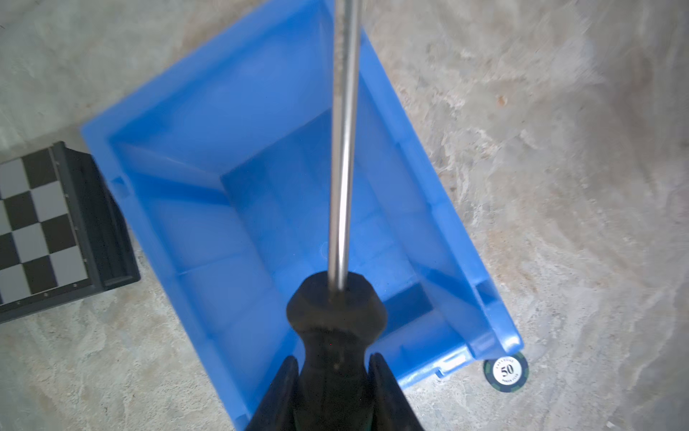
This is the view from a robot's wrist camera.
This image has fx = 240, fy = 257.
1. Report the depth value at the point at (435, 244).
about 14.5 cm
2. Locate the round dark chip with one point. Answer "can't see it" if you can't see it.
(506, 370)
